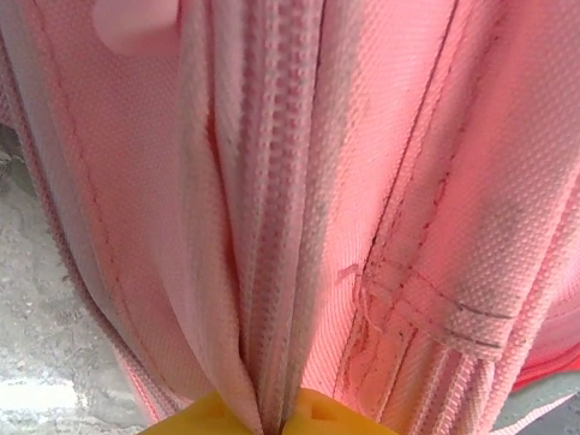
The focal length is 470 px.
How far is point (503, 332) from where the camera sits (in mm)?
81

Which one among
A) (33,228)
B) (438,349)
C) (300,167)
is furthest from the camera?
(33,228)

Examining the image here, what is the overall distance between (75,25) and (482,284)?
79mm

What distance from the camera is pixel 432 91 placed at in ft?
0.275

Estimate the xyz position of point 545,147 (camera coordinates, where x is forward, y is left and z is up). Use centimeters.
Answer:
(7.4, -3.9, 1.1)

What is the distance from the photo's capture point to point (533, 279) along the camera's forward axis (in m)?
0.080

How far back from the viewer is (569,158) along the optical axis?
0.073 metres

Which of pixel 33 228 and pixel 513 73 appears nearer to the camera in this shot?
pixel 513 73

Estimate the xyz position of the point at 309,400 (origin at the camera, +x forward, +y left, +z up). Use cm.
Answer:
(8.0, -0.3, -3.2)

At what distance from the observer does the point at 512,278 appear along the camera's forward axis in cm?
7.9

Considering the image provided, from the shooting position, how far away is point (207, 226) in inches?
2.53

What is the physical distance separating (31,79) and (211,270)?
0.148 ft

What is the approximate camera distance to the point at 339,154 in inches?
2.46

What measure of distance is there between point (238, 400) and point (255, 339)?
1.0 cm

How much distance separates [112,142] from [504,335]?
7.5cm

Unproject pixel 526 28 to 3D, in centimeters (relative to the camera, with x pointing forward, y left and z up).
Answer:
(7.5, -3.6, 2.9)

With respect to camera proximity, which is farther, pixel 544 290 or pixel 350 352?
pixel 350 352

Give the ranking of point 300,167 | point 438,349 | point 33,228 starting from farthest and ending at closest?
point 33,228
point 438,349
point 300,167

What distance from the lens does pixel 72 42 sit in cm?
7.4

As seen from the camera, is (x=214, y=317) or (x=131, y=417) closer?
(x=214, y=317)

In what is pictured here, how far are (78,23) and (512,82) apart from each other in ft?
0.226

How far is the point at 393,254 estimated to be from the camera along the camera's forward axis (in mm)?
95

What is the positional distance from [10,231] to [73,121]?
64mm
